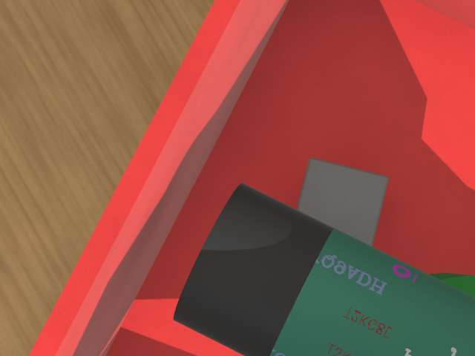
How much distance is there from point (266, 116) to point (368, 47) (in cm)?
5.6

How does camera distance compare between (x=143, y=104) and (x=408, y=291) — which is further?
(x=143, y=104)

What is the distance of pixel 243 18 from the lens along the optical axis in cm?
60.3

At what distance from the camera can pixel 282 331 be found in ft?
1.971

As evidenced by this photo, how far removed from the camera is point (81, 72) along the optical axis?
2.413 ft

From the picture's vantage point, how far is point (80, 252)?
2.371 feet

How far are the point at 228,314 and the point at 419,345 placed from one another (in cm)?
7.2

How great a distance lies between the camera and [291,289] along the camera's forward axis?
0.599 metres

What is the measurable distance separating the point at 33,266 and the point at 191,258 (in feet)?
0.232

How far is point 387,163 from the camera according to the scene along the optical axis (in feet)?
2.382

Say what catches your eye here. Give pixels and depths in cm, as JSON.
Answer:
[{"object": "cube", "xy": [344, 198], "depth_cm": 68.8}]

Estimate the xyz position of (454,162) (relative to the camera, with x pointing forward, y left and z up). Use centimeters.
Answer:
(72.6, -9.8, 0.7)

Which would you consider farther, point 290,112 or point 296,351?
point 290,112

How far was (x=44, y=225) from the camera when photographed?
72.5cm

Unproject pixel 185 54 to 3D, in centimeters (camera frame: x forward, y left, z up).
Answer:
(73.7, 2.4, 5.6)

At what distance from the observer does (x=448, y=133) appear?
728mm

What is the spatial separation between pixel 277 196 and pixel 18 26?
14.2 centimetres
